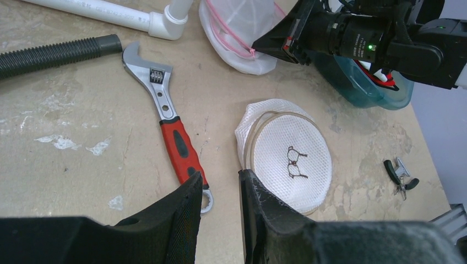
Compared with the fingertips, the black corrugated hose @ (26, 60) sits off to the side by 22 centimeters to the left.
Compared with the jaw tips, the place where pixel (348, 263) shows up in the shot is lower.
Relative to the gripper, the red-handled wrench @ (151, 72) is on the left.
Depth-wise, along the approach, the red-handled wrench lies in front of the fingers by 20 centimeters.
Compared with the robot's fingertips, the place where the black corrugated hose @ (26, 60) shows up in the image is higher.
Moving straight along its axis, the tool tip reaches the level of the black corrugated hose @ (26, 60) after 15 centimeters.
